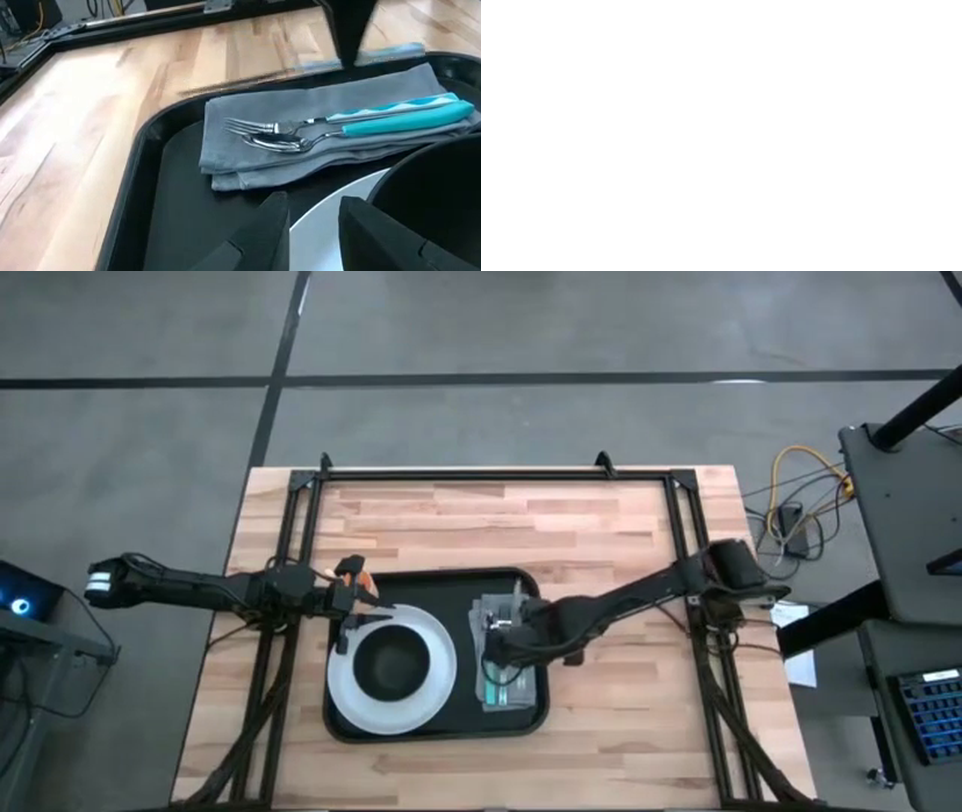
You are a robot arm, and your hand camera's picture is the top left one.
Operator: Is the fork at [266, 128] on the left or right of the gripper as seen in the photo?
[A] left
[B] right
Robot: A
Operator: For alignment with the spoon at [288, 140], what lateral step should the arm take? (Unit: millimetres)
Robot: left by 3 millimeters
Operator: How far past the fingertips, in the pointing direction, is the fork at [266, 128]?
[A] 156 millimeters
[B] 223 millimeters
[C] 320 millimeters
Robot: B
